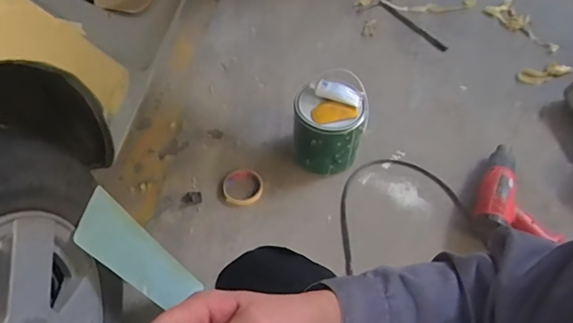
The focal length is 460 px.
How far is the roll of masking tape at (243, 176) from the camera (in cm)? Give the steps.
Edge pixels: (221, 187), (263, 187)
Actual span ≈ 9.5 cm
Apparent span = 263 − 221 = 42 px
Distance from the camera = focal length × actual span / apparent span = 460 × 9.5 / 42 = 104.0 cm
